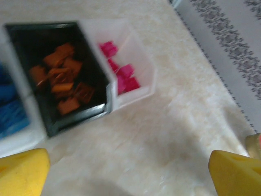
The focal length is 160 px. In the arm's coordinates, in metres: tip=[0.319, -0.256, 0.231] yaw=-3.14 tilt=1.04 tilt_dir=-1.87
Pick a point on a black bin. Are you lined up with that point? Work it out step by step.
Black bin: at (80, 117)
Going straight down, the gripper lands at: (69, 177)
Gap right in the image ≈ -0.006 m (measured parallel to the ground, though from here the point appears right of the landing spot)
Gap up in the image ≈ 0.090 m
Image right, in the arm's axes = (cos(yaw), sin(yaw)) = (cos(-3.14), sin(-3.14)) = (-1.000, -0.002)
Image up, in the arm's axes = (-sin(yaw), cos(yaw)) = (0.002, -1.000)
Move = gap right × image right + gap up × image up = -0.006 × (-1.000, -0.002) + 0.090 × (0.002, -1.000) = (0.006, -0.090) m
Target = tip + move = (0.319, -0.256) + (0.006, -0.090) = (0.325, -0.346) m
Length of the move = √(0.006² + (-0.090)²) = 0.090 m
Lined up (within 0.02 m)? 0.090 ≥ 0.02, so no
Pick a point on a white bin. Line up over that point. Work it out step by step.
White bin: at (20, 139)
Going straight down, the gripper lands at: (69, 177)
Gap right in the image ≈ -0.081 m
Gap up in the image ≈ 0.042 m
Image right, in the arm's axes = (cos(yaw), sin(yaw)) = (cos(-3.14), sin(-3.14)) = (-1.000, -0.002)
Image up, in the arm's axes = (-sin(yaw), cos(yaw)) = (0.002, -1.000)
Move = gap right × image right + gap up × image up = -0.081 × (-1.000, -0.002) + 0.042 × (0.002, -1.000) = (0.081, -0.042) m
Target = tip + move = (0.319, -0.256) + (0.081, -0.042) = (0.400, -0.298) m
Length of the move = √(0.081² + (-0.042)²) = 0.091 m
Lined up before the move (within 0.02 m)? 0.091 ≥ 0.02, so no
